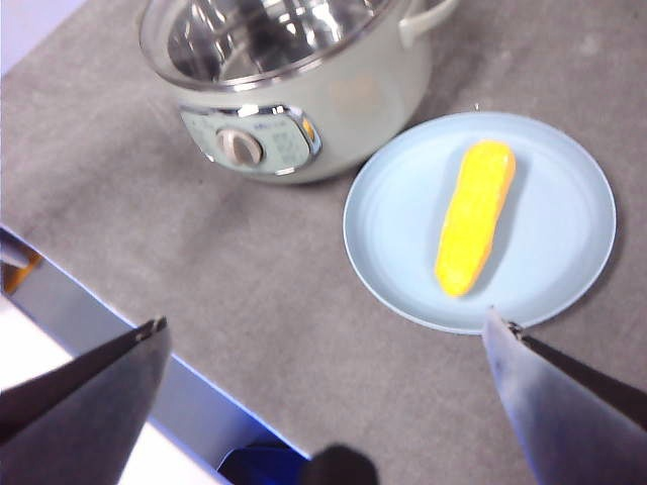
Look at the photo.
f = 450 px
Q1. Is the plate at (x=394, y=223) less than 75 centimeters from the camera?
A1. Yes.

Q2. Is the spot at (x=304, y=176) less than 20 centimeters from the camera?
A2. No.

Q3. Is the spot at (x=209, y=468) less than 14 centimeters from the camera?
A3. No.

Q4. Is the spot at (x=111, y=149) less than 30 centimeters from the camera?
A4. No.

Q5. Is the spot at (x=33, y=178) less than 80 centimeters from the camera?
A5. Yes.

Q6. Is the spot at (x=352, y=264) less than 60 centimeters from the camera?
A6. Yes.

